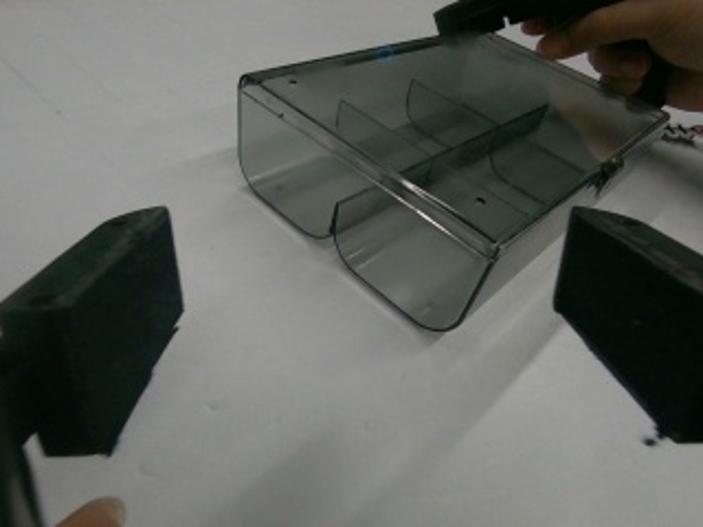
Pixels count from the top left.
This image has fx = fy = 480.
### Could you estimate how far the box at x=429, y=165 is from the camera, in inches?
Estimated at 8.3in.

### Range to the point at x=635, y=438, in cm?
Looks like 15.9cm.

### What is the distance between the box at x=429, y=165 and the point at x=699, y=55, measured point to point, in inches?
Looks like 7.2in.

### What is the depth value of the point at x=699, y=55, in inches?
Approximately 10.4in.

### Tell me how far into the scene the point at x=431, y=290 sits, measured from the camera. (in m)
0.165m, roughly.

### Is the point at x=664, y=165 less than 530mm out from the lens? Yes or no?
Yes

